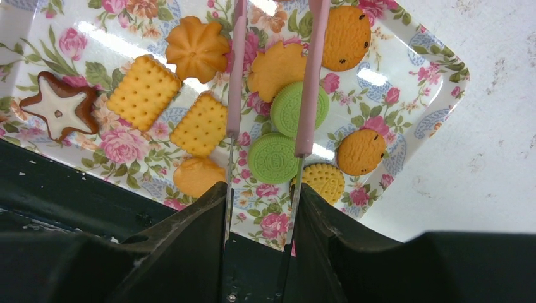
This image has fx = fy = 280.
Scrolling through this picture from its upper end, which of the green round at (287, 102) or the round cookie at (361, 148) do you come across first? The green round.
A puck slides from the round cookie horizontally toward the left border of the image. Will it go over the image's central vertical line? Yes.
